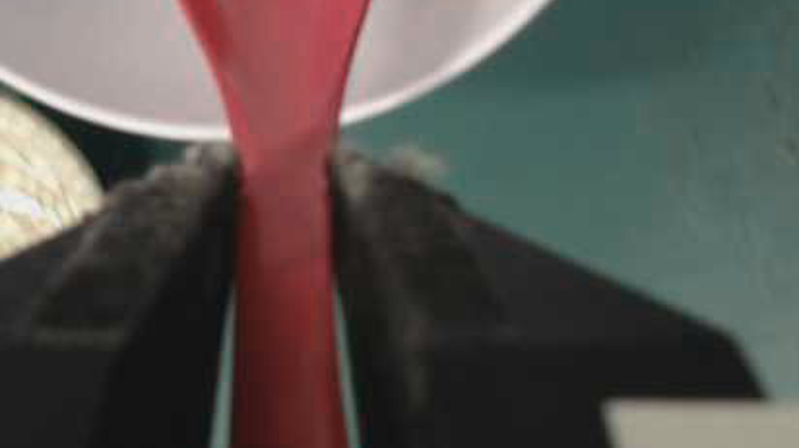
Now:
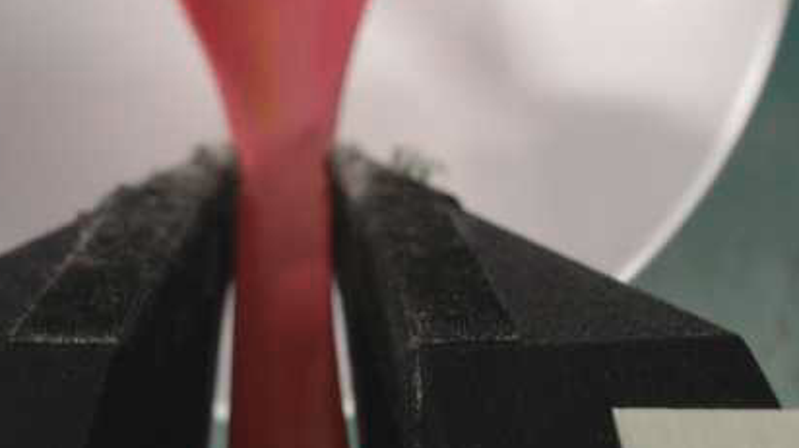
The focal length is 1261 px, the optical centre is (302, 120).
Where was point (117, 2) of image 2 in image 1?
out of view
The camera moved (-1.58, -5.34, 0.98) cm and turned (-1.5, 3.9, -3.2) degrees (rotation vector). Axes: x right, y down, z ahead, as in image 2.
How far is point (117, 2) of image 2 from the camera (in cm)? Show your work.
Match in image 1: out of view, so can't triangulate
Depth by eye ≈ 24.3 cm
